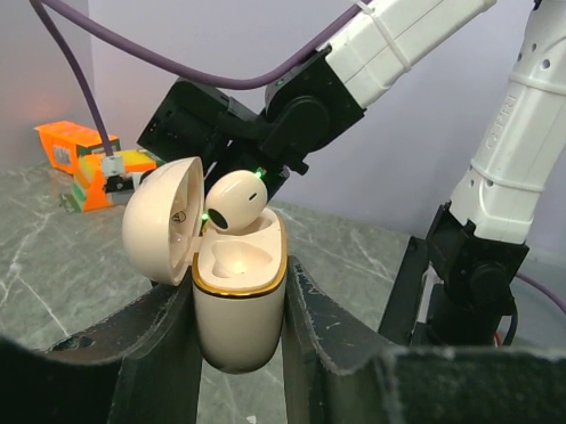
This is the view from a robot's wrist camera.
What's the depth of the case at (237,334) in this frame (m)?
=> 0.102 m
The case at (237,334) to the spot at pixel (34,46), how far (m)?
=> 0.858 m
How far into the scene is the spot at pixel (277,299), counting from the camera (m)?
=> 0.104 m
Estimate the camera's range to the spot at pixel (428,201). Answer in m.
=> 0.738 m
Depth to the spot at pixel (132,31), please. Answer in m.
=> 0.826 m
